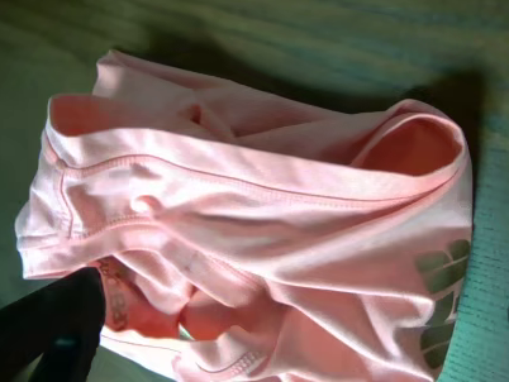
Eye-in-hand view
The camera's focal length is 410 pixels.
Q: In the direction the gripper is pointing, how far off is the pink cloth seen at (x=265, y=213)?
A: approximately 90 millimetres
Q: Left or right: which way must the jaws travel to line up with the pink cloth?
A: left
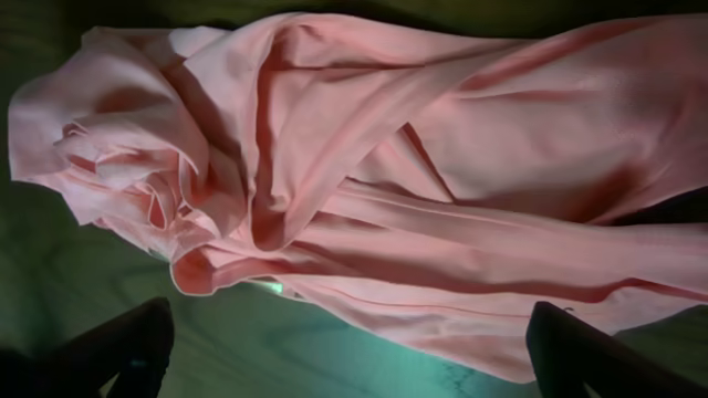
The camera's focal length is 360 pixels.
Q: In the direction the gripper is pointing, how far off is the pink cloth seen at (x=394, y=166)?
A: approximately 118 millimetres
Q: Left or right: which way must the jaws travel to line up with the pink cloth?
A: right
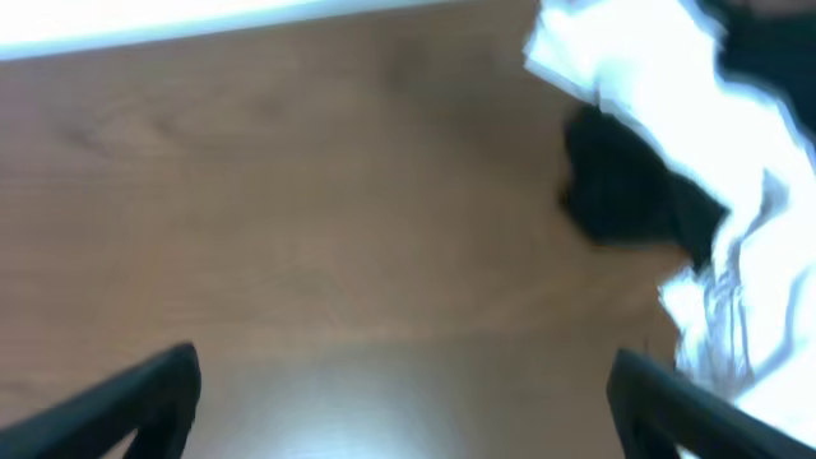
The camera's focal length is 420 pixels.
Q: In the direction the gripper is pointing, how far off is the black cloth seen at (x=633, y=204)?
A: approximately 279 millimetres
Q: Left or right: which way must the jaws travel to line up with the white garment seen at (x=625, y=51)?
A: right
